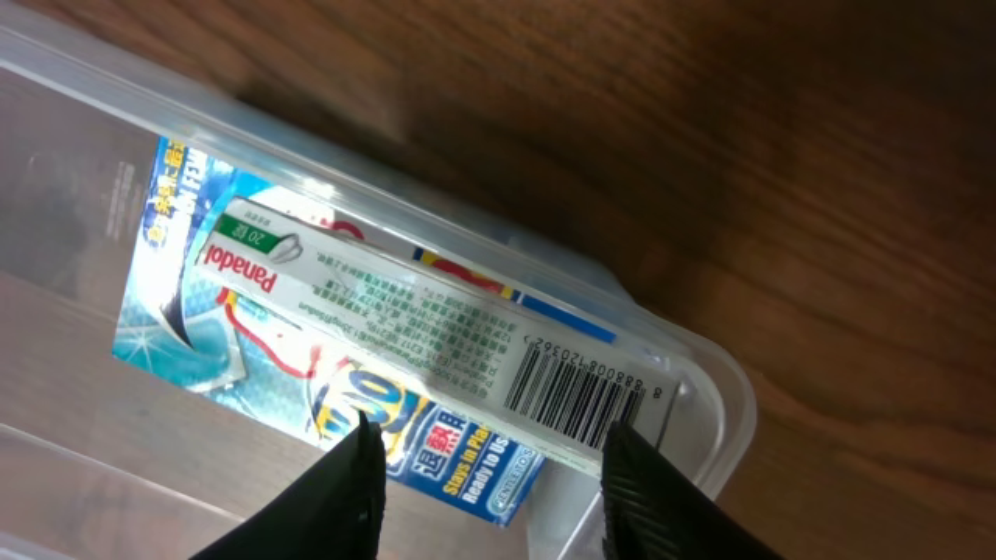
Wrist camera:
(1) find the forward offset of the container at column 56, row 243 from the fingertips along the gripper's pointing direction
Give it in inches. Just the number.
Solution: 5.1
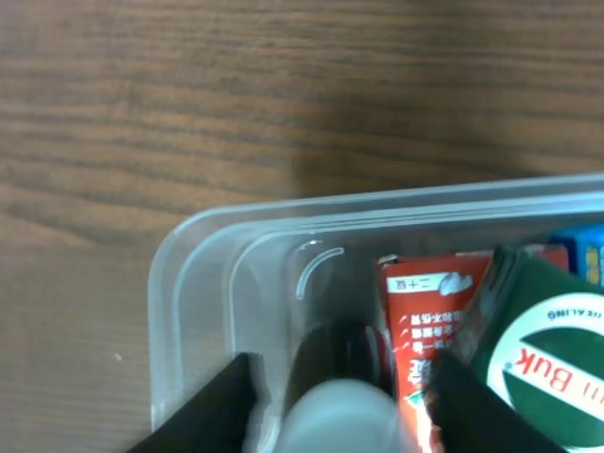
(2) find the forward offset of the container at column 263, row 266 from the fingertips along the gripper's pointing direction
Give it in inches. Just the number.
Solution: 3.7
